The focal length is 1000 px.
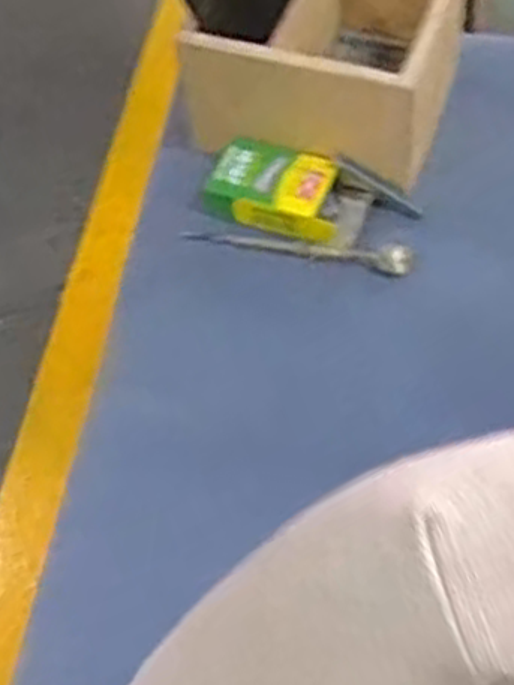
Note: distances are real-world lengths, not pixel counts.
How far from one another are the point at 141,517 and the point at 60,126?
62.98 inches

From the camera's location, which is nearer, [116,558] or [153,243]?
[116,558]

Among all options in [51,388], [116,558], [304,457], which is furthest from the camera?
[51,388]

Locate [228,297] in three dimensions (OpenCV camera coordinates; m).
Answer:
(-0.025, -0.040, 0.917)

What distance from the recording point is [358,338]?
0.91 meters

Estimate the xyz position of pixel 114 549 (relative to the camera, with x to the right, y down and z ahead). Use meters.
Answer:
(-0.115, 0.167, 0.797)

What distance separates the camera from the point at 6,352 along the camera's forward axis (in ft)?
6.25

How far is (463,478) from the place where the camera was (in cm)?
22.1

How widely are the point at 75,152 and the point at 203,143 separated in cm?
134.0

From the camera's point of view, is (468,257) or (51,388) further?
(51,388)

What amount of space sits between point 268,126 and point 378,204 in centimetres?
12.7

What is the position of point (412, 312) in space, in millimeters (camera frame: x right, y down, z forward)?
(142, -27, 909)

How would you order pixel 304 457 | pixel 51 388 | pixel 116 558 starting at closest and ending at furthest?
1. pixel 116 558
2. pixel 304 457
3. pixel 51 388

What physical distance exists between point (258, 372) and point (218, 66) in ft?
0.88

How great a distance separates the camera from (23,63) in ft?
7.53

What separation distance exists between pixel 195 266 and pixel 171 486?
208 mm

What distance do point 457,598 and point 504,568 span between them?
0.51 inches

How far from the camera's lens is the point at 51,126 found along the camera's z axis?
7.391ft

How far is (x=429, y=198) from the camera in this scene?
0.99 m

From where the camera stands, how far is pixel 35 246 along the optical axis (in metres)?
2.11

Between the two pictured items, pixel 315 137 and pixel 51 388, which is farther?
pixel 51 388

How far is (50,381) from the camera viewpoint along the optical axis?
1778 millimetres

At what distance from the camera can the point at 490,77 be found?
3.398 feet
